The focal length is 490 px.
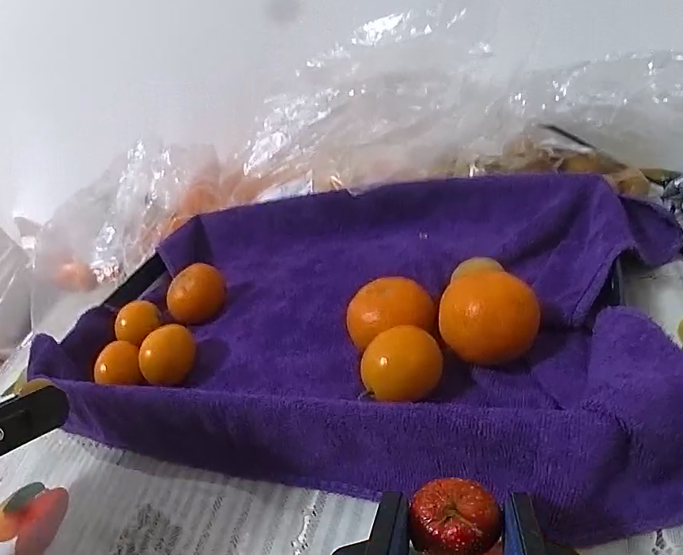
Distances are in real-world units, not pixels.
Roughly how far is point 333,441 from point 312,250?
8.23 inches

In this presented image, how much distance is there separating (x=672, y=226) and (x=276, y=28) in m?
0.380

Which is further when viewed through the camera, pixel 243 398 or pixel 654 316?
pixel 654 316

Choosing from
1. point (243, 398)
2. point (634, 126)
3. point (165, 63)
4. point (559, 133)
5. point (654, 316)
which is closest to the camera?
point (243, 398)

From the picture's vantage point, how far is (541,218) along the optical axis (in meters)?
0.266

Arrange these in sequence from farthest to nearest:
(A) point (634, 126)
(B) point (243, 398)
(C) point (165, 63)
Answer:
(C) point (165, 63) > (A) point (634, 126) > (B) point (243, 398)

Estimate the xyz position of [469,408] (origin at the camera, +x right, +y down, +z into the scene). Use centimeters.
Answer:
(3.7, 3.8, 13.7)

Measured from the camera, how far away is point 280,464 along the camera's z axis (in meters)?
0.175

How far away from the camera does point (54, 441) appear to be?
0.875ft

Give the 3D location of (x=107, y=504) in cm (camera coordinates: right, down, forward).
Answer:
(-12.2, 10.1, 20.3)

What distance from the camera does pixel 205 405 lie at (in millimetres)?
183

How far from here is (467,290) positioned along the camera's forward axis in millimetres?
190

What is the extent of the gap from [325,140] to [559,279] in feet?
0.770

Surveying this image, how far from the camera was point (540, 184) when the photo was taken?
281 mm

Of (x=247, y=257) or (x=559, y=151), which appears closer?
(x=559, y=151)

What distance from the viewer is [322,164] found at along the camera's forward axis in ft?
1.271

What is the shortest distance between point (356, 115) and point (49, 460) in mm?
331

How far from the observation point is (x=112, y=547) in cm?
17.8

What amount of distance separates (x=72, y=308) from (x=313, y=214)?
0.286 metres

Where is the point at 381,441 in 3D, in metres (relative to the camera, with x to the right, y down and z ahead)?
(0.012, 0.052, 0.149)

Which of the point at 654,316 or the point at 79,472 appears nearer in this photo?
the point at 654,316

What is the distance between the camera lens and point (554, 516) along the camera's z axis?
120 mm

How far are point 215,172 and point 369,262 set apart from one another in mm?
227
